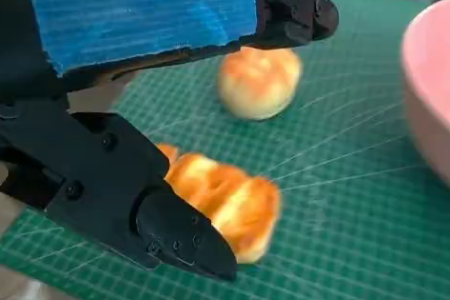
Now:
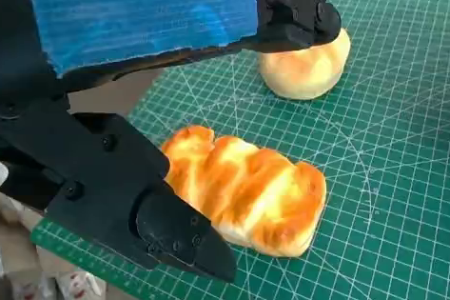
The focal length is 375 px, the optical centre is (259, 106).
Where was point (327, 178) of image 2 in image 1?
[281, 191]
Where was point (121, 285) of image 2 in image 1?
[86, 298]
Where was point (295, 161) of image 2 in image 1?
[252, 176]
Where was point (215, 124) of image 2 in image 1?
[176, 142]
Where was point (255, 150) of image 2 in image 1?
[216, 166]
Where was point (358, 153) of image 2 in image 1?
[306, 168]
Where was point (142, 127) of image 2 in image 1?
hidden
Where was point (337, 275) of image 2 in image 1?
[288, 277]
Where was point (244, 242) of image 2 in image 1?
hidden
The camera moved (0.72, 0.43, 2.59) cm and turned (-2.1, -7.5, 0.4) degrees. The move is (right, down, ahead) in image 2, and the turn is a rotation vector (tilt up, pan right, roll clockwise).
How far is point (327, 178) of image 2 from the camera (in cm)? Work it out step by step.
In image 1: (281, 191)
Lens distortion: small
With the camera's turn undone = (281, 191) rotated by (2.1, 7.5, -0.4) degrees = (331, 178)
Parallax in x = 331 - 327 = 4 px, too small to triangulate
Estimated depth ≈ 26.1 cm
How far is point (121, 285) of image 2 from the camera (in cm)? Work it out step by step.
In image 1: (86, 298)
Lens distortion: small
With the camera's turn undone = (86, 298) rotated by (2.1, 7.5, -0.4) degrees = (146, 273)
Parallax in x = 146 - 121 = 25 px
Pixels from centre = 146 - 259 = -113 px
Depth = (focal length · move right - pixels from centre · move ahead) / parallax = (375 · 0.72 - (-113) · 2.59) / 25 = (270 - (-292.67)) / 25 = 562.67 / 25 = 22.5 cm
